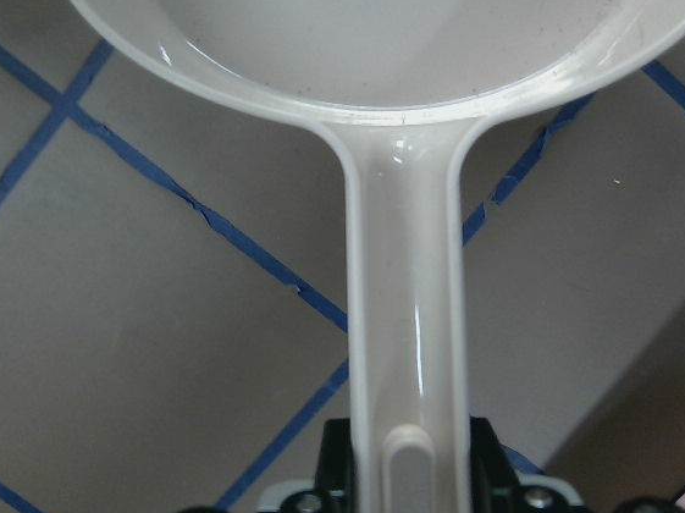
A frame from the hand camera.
| the surface at (12, 165) to the surface at (452, 18) dist (inches) | 11.1 |
| far object the surface at (6, 126) vs the surface at (375, 291) | surface at (6, 126) |
| farther item, the surface at (57, 386) vs the surface at (452, 18) | surface at (57, 386) |
| camera range to the surface at (12, 165) (inches) | 13.9 |
| the surface at (351, 224) vs the surface at (224, 476) closest | surface at (351, 224) |
